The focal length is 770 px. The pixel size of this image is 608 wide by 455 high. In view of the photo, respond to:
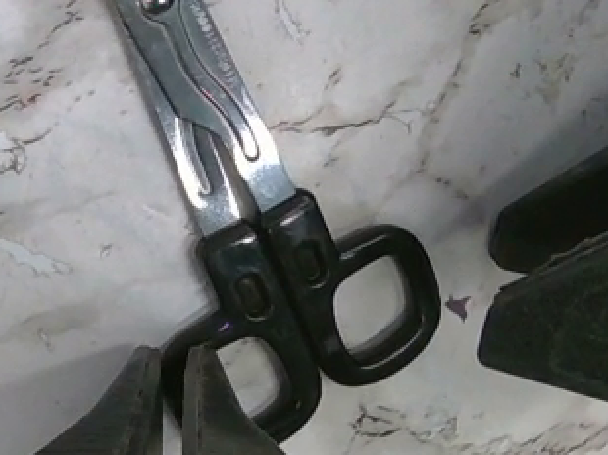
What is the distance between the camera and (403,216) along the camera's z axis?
16.7cm

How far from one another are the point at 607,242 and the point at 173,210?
7.5cm

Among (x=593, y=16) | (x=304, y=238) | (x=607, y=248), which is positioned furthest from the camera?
(x=593, y=16)

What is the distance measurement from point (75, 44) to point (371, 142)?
62 mm

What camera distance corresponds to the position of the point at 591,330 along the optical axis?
0.432 ft

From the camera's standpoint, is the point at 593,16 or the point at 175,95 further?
the point at 593,16

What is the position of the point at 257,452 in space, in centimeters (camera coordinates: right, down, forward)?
(-0.6, 2.7, 9.1)

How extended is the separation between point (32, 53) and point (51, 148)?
0.016 m

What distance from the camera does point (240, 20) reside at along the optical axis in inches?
5.58

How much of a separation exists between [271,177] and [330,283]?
0.083 ft

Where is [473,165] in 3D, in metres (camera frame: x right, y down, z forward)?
(0.036, -0.013, 0.172)

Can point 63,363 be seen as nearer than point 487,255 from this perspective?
Yes

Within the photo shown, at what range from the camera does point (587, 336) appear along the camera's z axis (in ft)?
0.433

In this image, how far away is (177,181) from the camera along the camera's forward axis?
0.470 feet

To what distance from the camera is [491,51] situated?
167mm

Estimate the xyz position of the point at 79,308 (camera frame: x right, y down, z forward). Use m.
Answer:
(-0.042, 0.015, 0.140)

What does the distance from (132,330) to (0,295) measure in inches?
1.03

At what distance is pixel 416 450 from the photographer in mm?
184

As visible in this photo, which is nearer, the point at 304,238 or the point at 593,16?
the point at 304,238

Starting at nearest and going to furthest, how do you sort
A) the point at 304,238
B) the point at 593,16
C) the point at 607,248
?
the point at 607,248, the point at 304,238, the point at 593,16

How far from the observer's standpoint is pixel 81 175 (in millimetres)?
135

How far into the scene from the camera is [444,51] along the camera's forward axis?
16.2 centimetres
